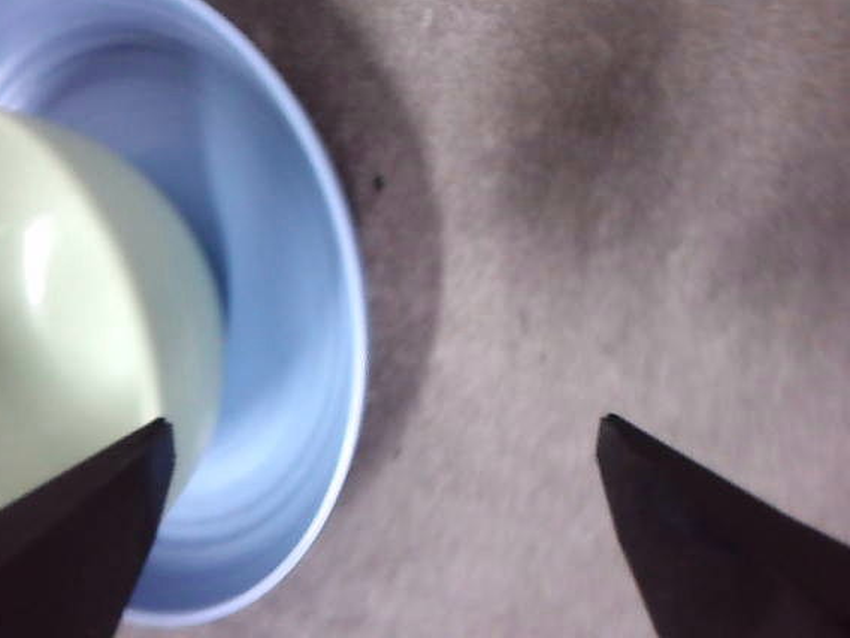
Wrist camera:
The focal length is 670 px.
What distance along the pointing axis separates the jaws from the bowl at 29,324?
about 11.2 cm
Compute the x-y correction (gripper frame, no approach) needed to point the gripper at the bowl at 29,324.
left by 12.5 cm, then down by 3.0 cm
